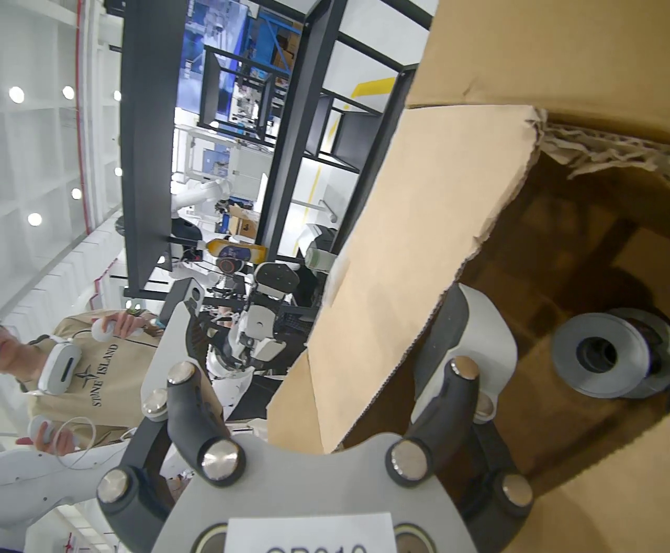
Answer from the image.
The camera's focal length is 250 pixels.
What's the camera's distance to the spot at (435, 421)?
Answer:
6.4 cm
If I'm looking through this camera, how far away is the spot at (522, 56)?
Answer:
8.4 cm
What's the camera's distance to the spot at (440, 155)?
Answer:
12.4 cm
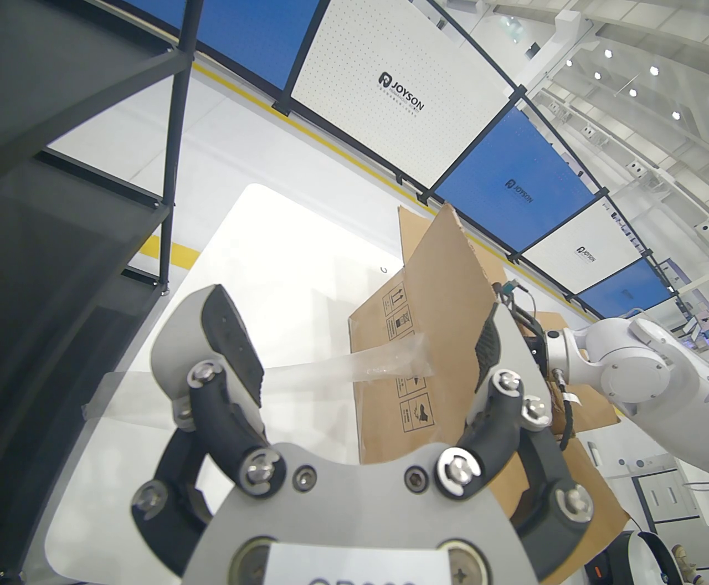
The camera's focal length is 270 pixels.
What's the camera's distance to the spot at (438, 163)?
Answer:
234.9 cm
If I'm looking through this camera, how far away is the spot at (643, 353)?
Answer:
28.2 cm
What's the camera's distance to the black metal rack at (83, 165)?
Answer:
53.6 cm
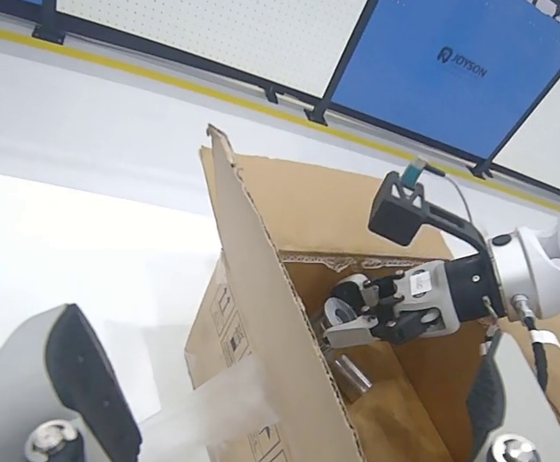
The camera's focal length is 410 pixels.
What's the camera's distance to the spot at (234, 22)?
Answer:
228.5 cm
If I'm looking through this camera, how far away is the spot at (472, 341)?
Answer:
45.0 cm
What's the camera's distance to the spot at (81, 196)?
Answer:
56.1 cm
